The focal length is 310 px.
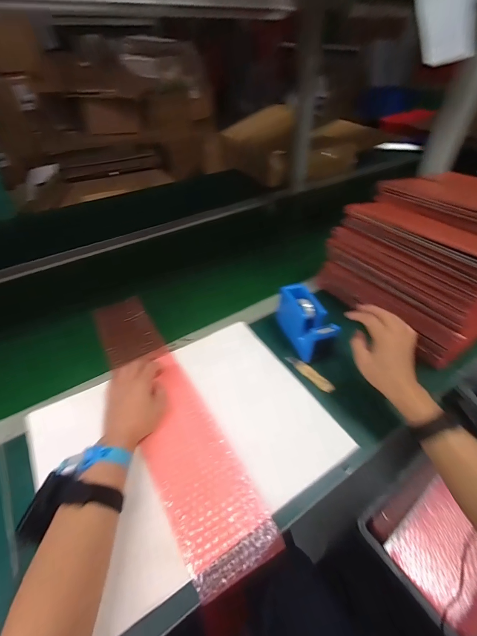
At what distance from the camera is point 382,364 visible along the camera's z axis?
17.28 inches

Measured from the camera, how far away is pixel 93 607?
0.952 ft

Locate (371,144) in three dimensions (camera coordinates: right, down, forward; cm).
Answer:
(60.9, -79.7, 142.5)

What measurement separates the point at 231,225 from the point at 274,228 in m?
0.137

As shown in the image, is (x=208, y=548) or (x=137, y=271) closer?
(x=208, y=548)

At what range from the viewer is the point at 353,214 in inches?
23.14

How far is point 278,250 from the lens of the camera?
973 mm

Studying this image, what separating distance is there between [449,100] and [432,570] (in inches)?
37.36

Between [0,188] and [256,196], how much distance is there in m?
2.004

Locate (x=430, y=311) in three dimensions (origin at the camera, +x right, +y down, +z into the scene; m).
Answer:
(0.321, -0.011, 0.524)

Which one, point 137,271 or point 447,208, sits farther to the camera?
point 137,271

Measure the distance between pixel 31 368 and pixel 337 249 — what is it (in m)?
0.755

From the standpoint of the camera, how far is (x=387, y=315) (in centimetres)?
45.9

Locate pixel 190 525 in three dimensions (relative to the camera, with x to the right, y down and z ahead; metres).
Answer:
(-0.056, 0.237, 0.356)

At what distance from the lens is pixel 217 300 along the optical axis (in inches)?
40.68

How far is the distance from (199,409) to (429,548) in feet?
1.814

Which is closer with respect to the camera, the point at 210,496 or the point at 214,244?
the point at 210,496

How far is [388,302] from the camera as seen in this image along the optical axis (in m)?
0.582

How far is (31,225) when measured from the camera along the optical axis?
206.4cm

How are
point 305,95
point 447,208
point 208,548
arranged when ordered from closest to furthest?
point 208,548, point 447,208, point 305,95

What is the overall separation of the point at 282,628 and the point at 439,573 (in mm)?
307

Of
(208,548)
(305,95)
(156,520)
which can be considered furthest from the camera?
(305,95)

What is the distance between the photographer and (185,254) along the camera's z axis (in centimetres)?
100.1
